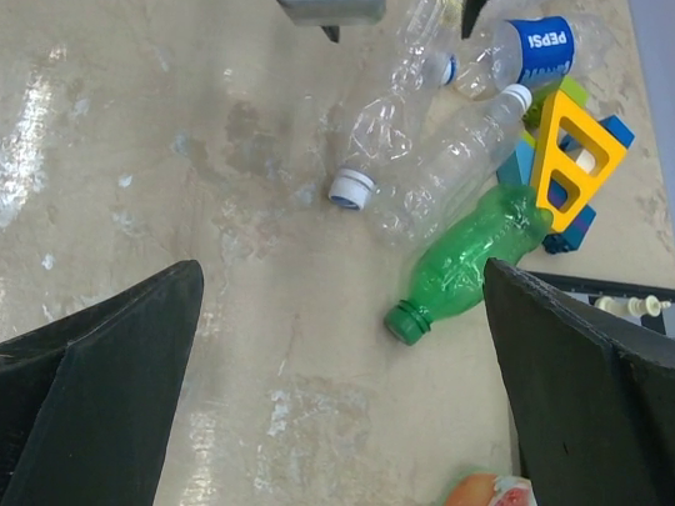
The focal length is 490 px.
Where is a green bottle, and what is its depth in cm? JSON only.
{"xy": [506, 225], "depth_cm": 38.9}
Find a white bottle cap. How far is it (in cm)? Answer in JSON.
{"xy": [351, 193], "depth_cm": 37.1}
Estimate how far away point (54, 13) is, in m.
0.343
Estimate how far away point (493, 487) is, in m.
0.329
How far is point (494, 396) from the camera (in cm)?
40.9
